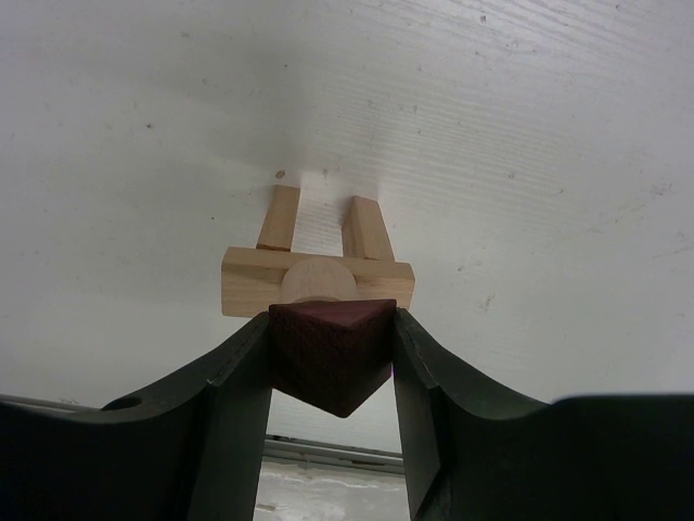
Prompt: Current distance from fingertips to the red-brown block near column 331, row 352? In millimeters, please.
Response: 27 mm.

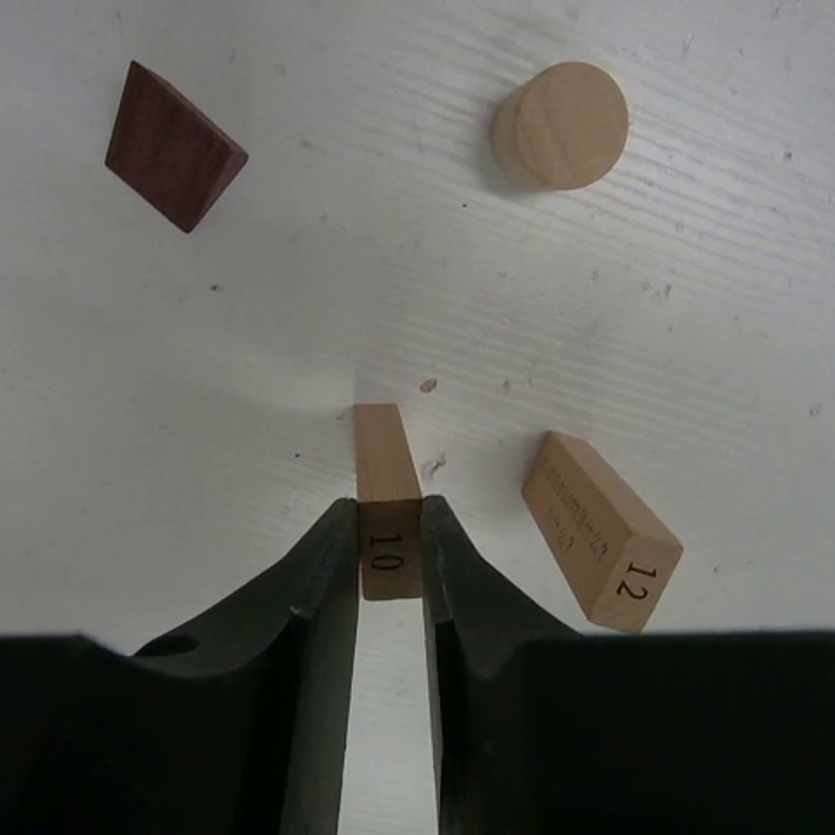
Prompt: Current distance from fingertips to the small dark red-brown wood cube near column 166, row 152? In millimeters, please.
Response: 109 mm.

